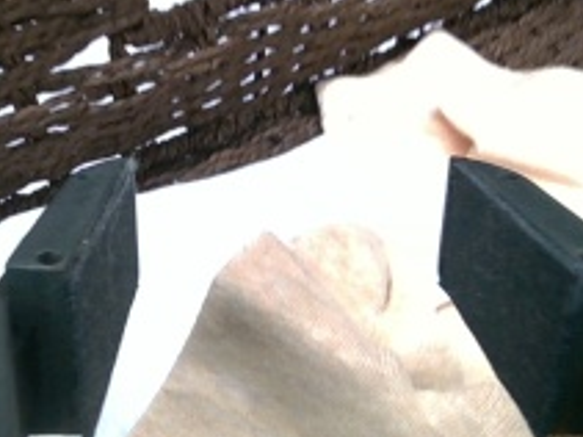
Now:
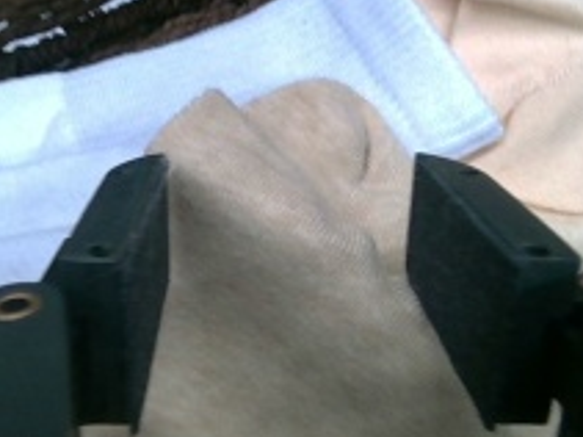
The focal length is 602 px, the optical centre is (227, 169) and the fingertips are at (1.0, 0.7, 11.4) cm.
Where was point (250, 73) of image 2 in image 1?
[286, 207]
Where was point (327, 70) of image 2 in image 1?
[356, 215]
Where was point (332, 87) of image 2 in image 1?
[361, 230]
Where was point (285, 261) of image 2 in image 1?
[328, 379]
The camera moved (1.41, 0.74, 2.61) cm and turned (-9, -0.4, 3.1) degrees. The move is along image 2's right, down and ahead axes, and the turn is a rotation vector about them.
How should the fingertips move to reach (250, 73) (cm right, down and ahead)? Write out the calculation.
Match in image 1: (286, 207)
Lens distortion: small
Corrected for the turn = (286, 207) rotated by (9, 0.4, -3.1) degrees = (290, 109)
Parallax in x = 290 − 250 = 40 px
Pixels from centre = 290 − 227 = 63 px
Depth = (focal length × move right − pixels from centre × move ahead) ÷ parallax = (602 × 1.41 − 63 × 2.61) ÷ 40 = (848.82 − 164.43) ÷ 40 = 684.39 ÷ 40 = 17.1 cm
Right of the camera = (x − centre x) × depth ÷ focal length = (250 − 227) × 17.1 ÷ 602 = 0.7 cm
Down from the camera = (y − centre y) × depth ÷ focal length = (73 − 169) × 17.1 ÷ 602 = -2.7 cm
Offset = (right, down, depth) − fingertips = (0.7, -2.7, 17.1) − (1.0, 0.7, 11.4) = (-0.3, -3.4, 5.7) cm
Would the fingertips close on that exact spot? no
